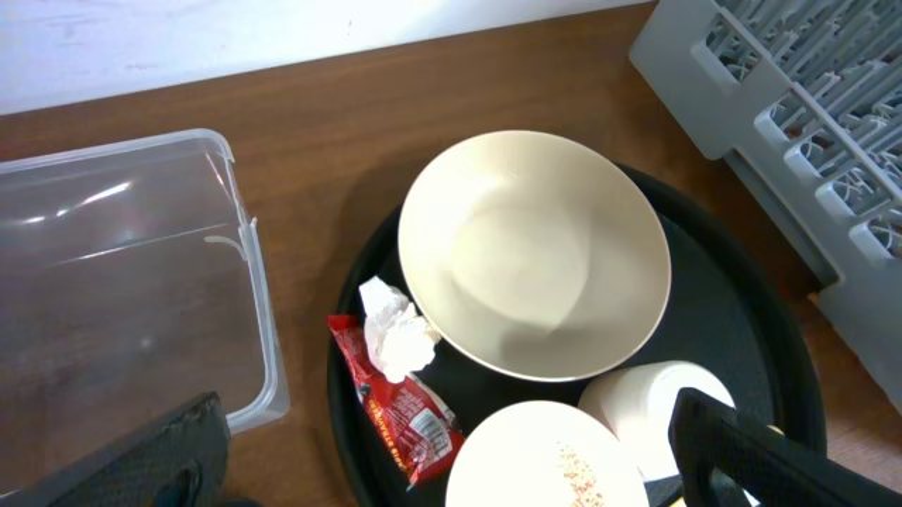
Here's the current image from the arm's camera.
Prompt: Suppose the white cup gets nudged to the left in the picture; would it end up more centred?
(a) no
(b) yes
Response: (b)

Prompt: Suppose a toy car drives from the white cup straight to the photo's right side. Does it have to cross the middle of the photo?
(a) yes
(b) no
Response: (b)

